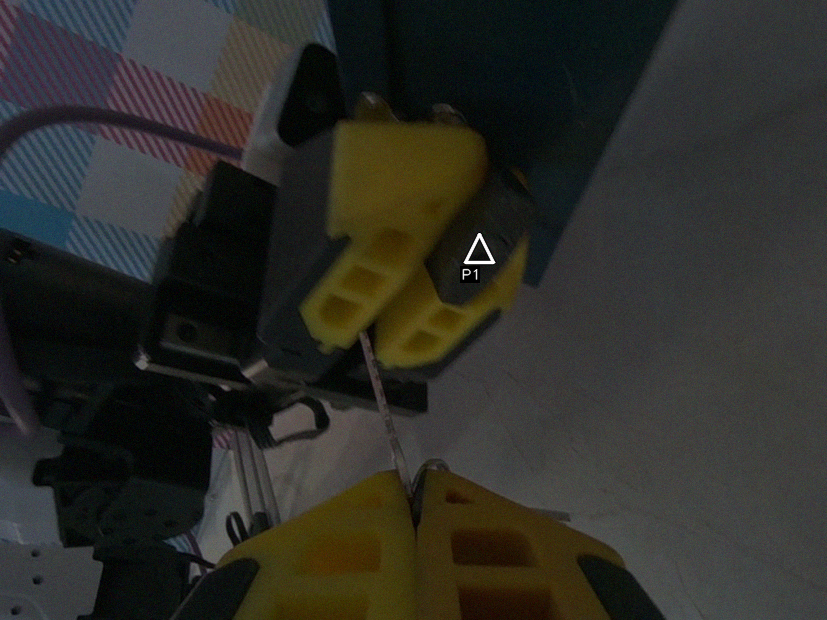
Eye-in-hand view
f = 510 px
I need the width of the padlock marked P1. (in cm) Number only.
1.6
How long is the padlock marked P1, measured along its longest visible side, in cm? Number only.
3.3
